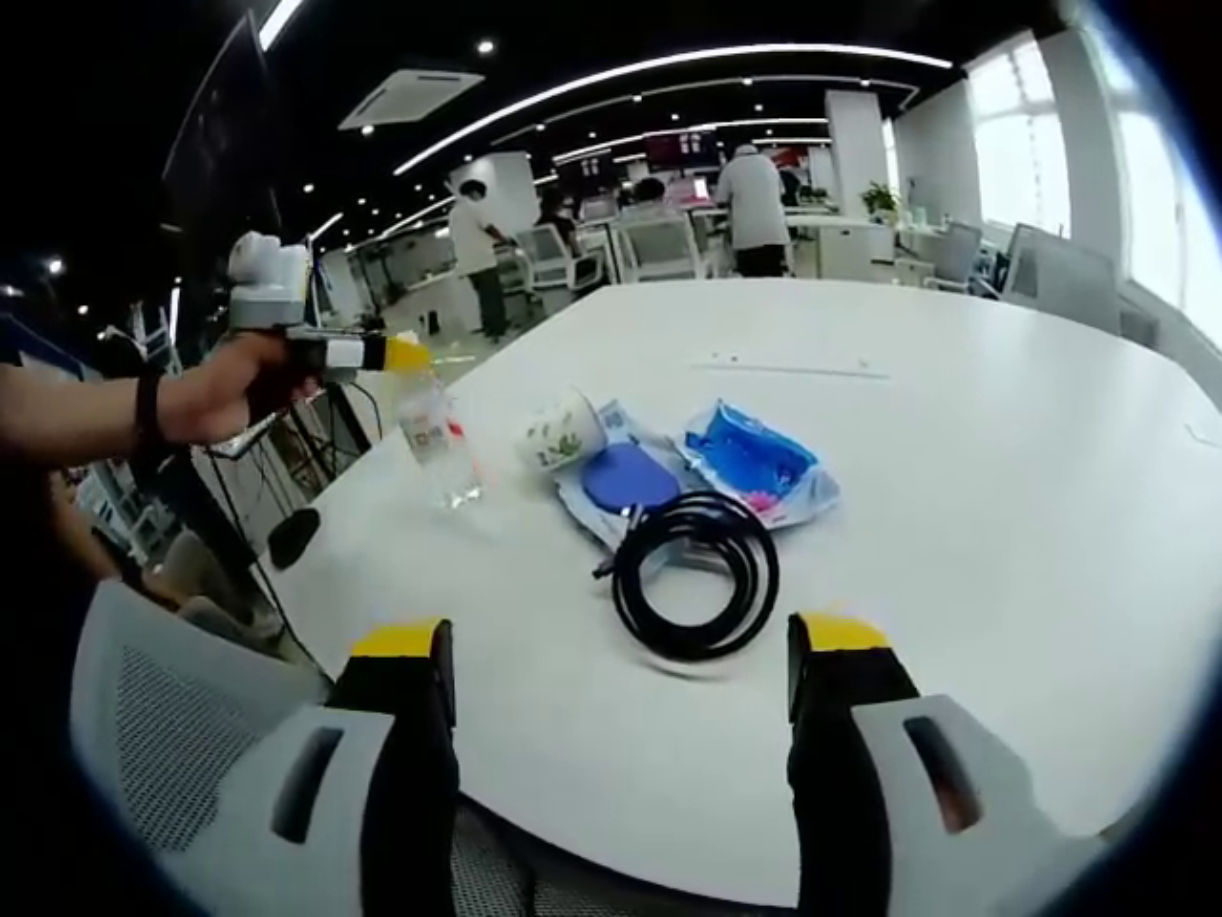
Suppose the bottle at <438, 440> slid a tiny bit left within the picture. Would its on-screen distance from the blue packet at <757, 459> grow?
Answer:
yes
For a viewer looking at a mirror reflection of this photo, which item sits on the right-hand side, the patterned cup at <560, 430> or the blue packet at <757, 459>?
Answer:
the patterned cup
